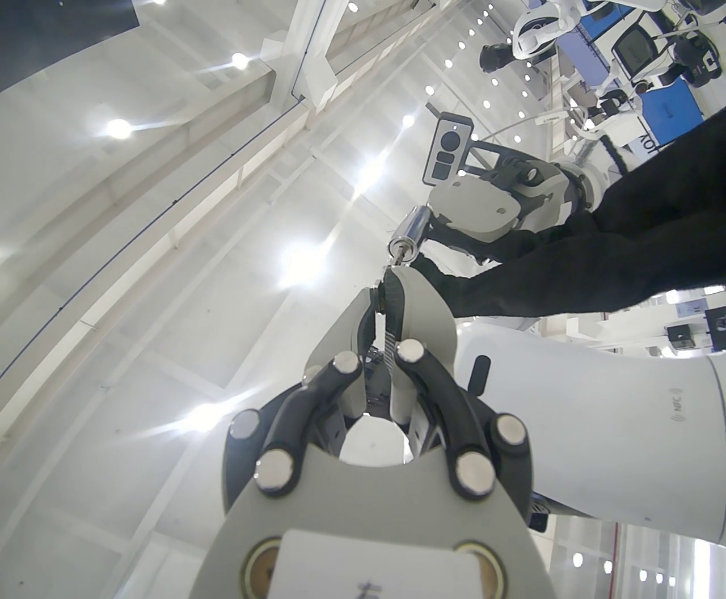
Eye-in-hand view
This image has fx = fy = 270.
(1) Range to the lock @ 410,227 in cm? Just the number.
Solution: 15
(2) Who's farther from the camera here, the key @ 380,298 or the spot at pixel 78,46?
Solution: spot at pixel 78,46
(3) Distance of the key @ 380,298 relative to the spot at pixel 153,395 in cm? Just the number.
Solution: 343
(4) Camera-wise, the spot at pixel 360,111 or the spot at pixel 182,396, which is closer?
Solution: spot at pixel 182,396
(5) Depth of the spot at pixel 101,437 from the viewer in cm? Just the number.
Solution: 240
(6) depth from camera for the spot at pixel 153,395
Give it in cm. Just the number.
Solution: 266
(7) is the spot at pixel 146,549 more distant from the lens than the spot at pixel 465,50
Solution: No.
